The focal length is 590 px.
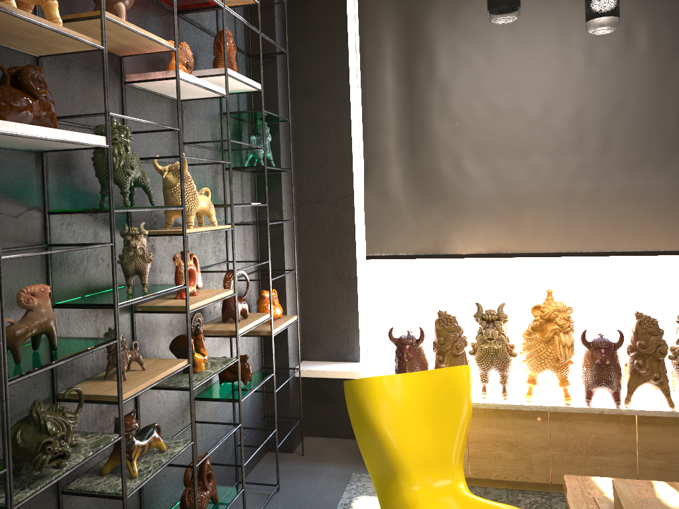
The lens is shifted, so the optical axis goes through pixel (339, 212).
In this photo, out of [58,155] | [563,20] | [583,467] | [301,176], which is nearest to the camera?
[58,155]

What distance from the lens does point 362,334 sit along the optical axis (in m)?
4.30

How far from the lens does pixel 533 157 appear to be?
153 inches

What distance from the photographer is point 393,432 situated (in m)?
2.73

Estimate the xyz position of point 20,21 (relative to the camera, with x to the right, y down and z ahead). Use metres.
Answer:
(-0.92, -0.55, 1.69)

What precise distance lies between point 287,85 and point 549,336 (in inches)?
94.7

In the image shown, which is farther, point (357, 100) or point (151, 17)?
point (357, 100)

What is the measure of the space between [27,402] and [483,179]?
2.96 m

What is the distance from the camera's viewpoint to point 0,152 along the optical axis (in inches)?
74.9

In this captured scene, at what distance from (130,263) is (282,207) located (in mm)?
1828

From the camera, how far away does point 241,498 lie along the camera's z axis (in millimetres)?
3456

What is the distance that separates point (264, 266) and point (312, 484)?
1418 millimetres

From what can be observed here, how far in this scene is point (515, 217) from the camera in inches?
155

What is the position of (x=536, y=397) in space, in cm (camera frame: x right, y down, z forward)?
(116, 109, 344)

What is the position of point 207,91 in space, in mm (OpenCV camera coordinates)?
(-644, -585, 2854)

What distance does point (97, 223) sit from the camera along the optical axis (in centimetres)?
237

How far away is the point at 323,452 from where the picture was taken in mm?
4034

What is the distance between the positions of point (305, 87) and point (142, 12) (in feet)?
5.44

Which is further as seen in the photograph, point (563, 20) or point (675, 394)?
point (563, 20)

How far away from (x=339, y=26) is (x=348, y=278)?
180 cm

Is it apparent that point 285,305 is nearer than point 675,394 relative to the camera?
No

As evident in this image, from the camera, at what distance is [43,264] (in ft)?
6.80

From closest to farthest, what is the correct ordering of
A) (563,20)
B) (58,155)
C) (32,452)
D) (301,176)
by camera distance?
(32,452)
(58,155)
(563,20)
(301,176)
